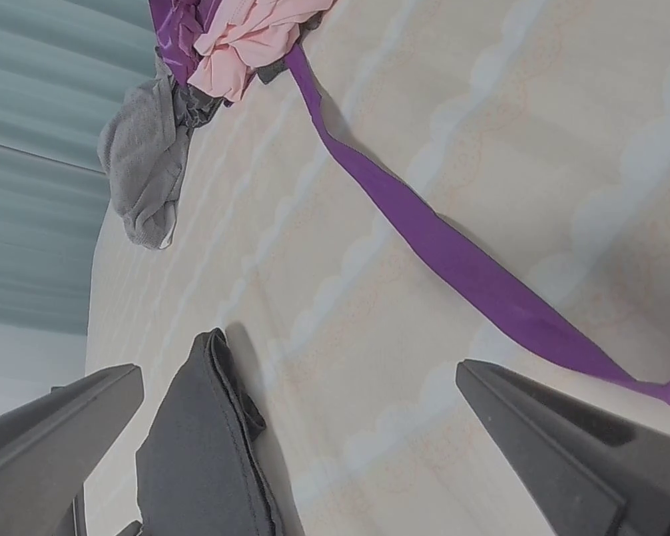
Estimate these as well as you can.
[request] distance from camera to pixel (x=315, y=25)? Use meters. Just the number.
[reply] 0.24
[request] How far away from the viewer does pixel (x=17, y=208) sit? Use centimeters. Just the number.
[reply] 139
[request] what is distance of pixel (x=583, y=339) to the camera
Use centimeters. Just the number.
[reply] 10
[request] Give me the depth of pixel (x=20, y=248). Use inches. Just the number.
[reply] 62
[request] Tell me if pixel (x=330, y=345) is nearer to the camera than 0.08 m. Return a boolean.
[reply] False
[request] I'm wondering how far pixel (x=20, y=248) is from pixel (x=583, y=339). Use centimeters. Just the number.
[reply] 243
